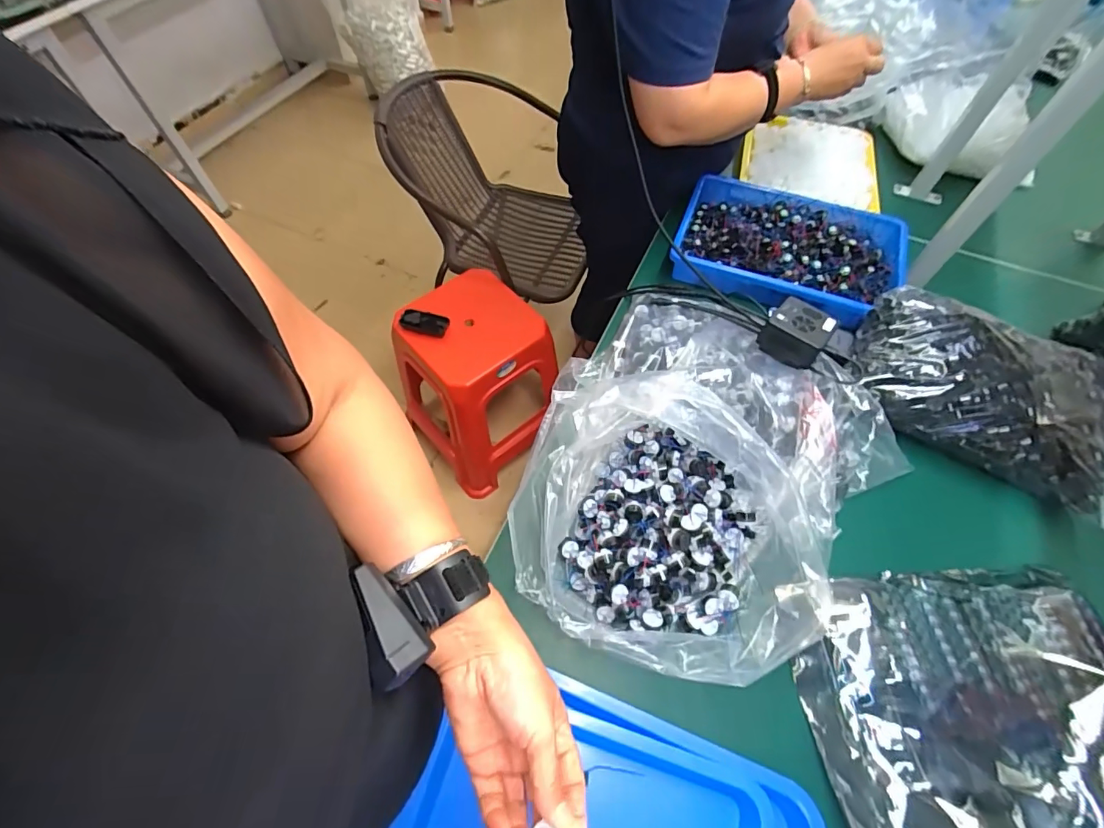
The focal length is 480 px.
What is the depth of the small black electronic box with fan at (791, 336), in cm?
64.3
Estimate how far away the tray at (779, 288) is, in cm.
82.9
